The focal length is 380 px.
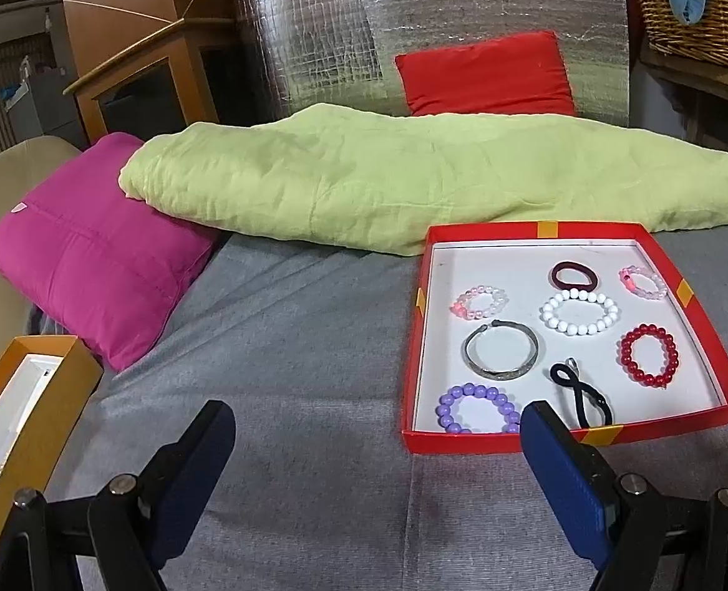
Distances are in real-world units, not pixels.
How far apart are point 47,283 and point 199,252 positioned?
9.13 inches

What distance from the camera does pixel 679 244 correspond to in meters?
0.370

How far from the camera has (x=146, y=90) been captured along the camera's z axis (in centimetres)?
75.1

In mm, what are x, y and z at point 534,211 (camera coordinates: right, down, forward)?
(205, -102, 422)

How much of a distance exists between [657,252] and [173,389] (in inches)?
20.87

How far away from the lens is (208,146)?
45.2 cm

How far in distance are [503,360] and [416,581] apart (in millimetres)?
184

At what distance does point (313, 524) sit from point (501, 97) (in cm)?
88.9

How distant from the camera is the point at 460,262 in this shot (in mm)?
413

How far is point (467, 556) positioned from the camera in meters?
0.183

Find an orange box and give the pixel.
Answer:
[10, 452]

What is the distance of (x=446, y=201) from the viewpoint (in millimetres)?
420

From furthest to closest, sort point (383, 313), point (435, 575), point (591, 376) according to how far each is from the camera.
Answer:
point (383, 313) > point (591, 376) > point (435, 575)

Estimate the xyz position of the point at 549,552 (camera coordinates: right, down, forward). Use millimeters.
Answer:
(109, 153, 170)

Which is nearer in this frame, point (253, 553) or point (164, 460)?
point (164, 460)

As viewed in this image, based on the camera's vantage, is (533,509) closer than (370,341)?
Yes

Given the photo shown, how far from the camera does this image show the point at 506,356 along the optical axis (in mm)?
297

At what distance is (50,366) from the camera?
379 millimetres
